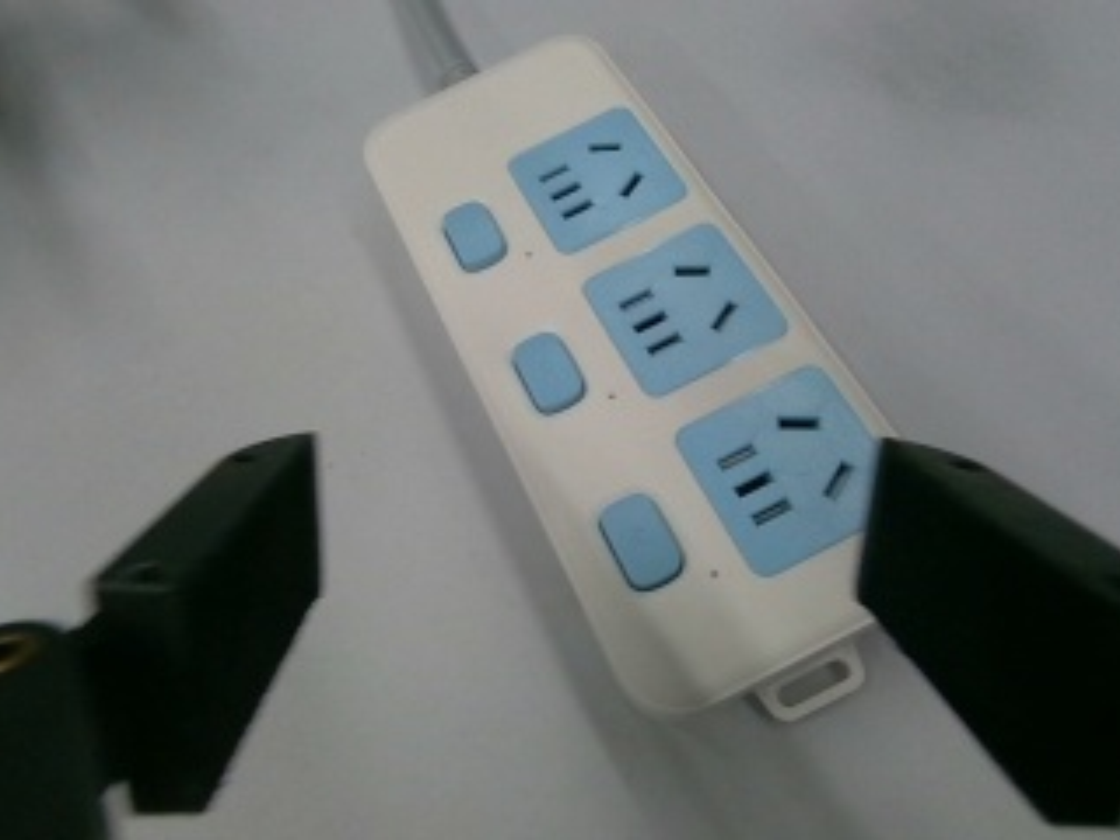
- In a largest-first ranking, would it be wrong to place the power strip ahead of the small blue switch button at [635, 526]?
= no
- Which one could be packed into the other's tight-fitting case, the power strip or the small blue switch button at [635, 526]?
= the small blue switch button
